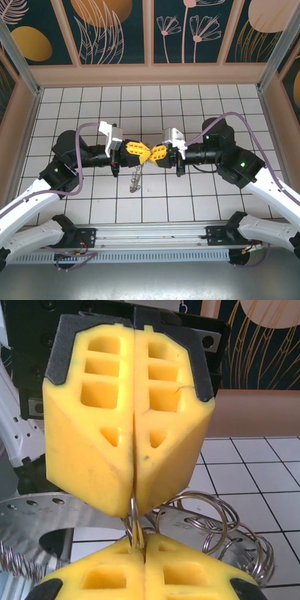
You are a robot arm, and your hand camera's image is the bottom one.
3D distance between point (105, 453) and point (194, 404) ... 3.2 cm
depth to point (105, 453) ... 6.4 cm
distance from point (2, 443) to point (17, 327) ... 66.2 cm
